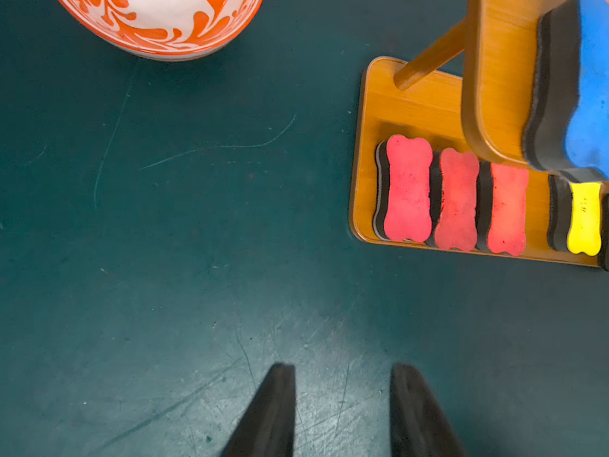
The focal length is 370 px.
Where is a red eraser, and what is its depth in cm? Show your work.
Position in the image: (403, 155)
Edge pixels: (401, 240), (406, 137)
Apparent size = √((406 - 401)² + (240 - 137)²) = 103 px
Physical size ≈ 6.9 cm
Distance from the camera = focal length × physical size / apparent size = 370 × 6.9 / 103 = 24.8 cm
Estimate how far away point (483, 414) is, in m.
0.295
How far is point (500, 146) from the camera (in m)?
0.152
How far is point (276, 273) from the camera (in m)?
0.255
